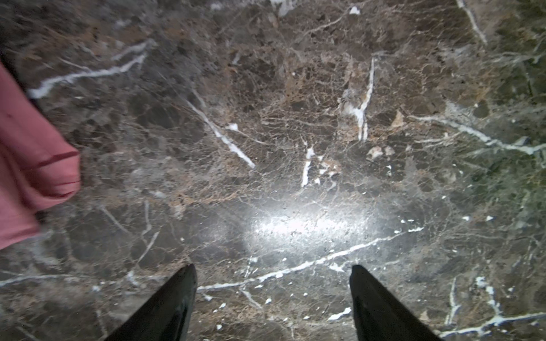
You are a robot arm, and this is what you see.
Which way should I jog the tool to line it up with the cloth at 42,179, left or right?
The cloth at 42,179? left.

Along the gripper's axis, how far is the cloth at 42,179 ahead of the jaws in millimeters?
That'd be 83 millimetres.

